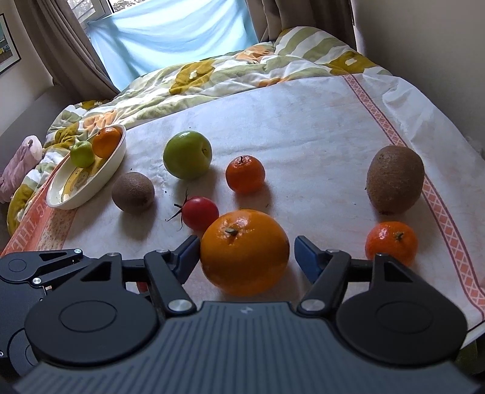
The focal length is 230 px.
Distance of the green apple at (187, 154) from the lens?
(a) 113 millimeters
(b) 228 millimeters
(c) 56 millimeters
b
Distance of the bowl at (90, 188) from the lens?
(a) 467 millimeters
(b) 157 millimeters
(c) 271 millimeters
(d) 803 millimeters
c
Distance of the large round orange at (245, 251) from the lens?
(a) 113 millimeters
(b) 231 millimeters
a
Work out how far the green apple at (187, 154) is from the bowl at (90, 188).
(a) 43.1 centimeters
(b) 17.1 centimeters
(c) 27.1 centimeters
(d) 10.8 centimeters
b
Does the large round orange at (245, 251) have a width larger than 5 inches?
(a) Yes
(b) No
b
